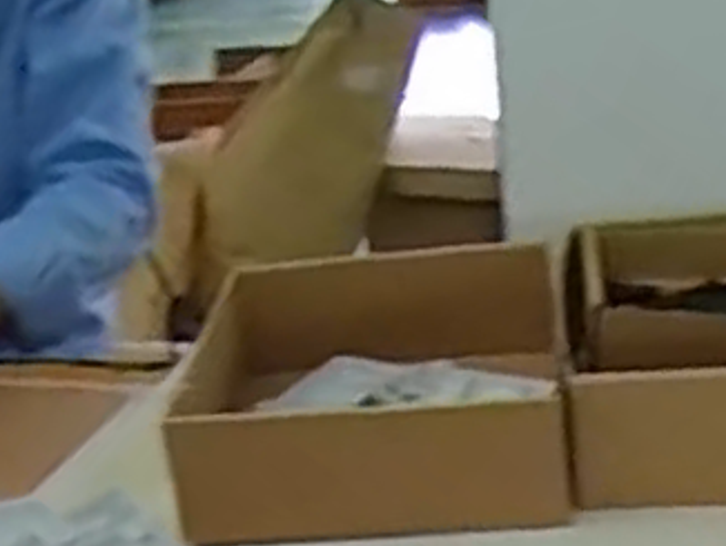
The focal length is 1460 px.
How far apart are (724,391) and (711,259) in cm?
14.4

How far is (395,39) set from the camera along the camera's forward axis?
8.506 feet

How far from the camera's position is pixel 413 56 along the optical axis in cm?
262.9

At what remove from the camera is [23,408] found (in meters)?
0.91

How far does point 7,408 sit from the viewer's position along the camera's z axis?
910 mm

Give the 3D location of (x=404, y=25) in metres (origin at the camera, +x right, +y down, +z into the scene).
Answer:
(0.073, -0.431, 2.620)

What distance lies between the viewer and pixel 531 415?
676mm

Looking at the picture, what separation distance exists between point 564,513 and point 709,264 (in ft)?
0.63

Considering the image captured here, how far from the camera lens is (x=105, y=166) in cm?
116.8

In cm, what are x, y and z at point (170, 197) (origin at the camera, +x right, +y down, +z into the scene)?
(-35.4, -13.7, 271.9)

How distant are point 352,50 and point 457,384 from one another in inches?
71.66

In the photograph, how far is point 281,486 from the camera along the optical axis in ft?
2.22

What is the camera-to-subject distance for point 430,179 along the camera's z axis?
9.086 ft

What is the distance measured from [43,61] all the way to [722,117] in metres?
0.51

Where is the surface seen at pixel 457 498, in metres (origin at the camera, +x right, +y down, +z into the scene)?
(0.045, 0.106, 0.683)

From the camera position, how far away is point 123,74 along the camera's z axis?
3.749ft

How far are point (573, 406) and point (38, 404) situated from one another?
0.39 metres
